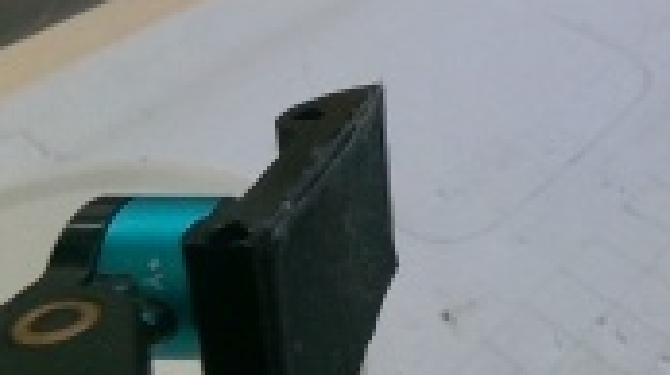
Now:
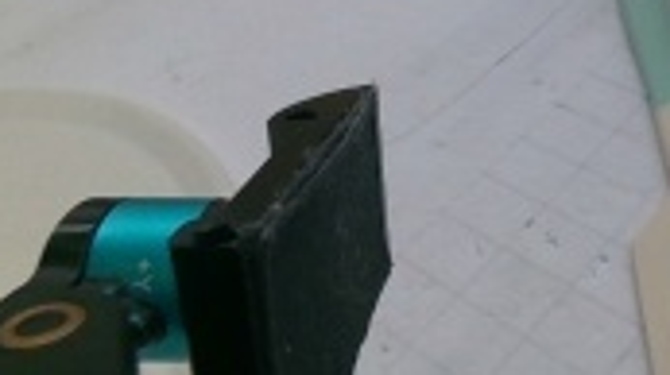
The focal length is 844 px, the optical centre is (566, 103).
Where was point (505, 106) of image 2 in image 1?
[578, 205]
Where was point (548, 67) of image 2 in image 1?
[616, 169]
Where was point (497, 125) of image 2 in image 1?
[571, 223]
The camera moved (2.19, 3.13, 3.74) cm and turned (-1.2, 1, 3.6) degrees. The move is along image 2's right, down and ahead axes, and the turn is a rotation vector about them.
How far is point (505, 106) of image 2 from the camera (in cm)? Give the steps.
Same point in image 1: (578, 205)
Lens distortion: small
Without the rotation = (578, 205) rotated by (1.2, -1, -3.6) degrees = (569, 187)
Disparity in y = 187 - 106 = 81 px
Pixels from centre = 187 - 103 = 84 px
Depth = (focal length * move down - pixels from centre * move ahead) / disparity = (844 * 3.13 - 84 * 3.74) / 81 = (2641.72 - 314.16) / 81 = 2327.56 / 81 = 28.7 cm
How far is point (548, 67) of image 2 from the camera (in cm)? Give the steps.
Same point in image 1: (616, 169)
Lens distortion: small
Without the rotation = (616, 169) rotated by (1.2, -1, -3.6) degrees = (605, 148)
Disparity in y = 148 - 67 = 81 px
Pixels from centre = 148 - 103 = 45 px
Depth = (focal length * move down - pixels from centre * move ahead) / disparity = (844 * 3.13 - 45 * 3.74) / 81 = (2641.72 - 168.3) / 81 = 2473.42 / 81 = 30.5 cm
